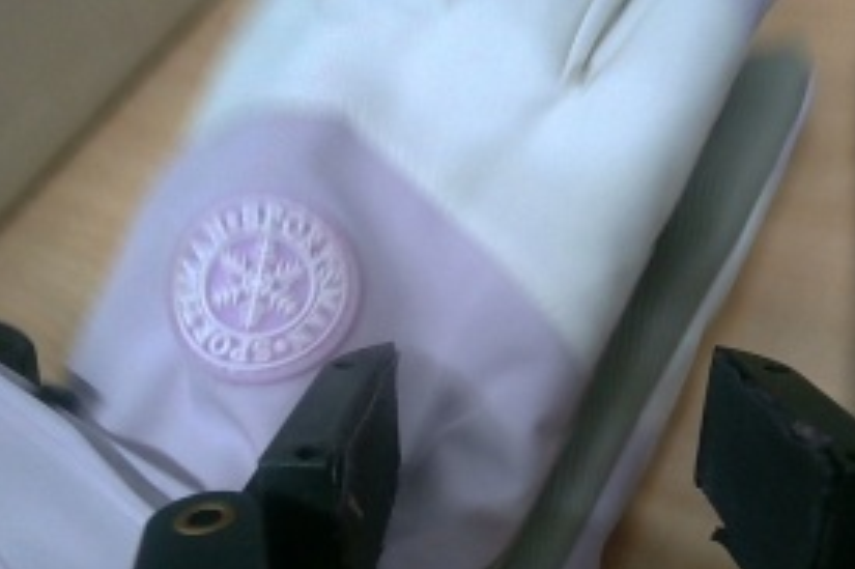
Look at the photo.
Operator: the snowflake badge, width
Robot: 3.2 cm
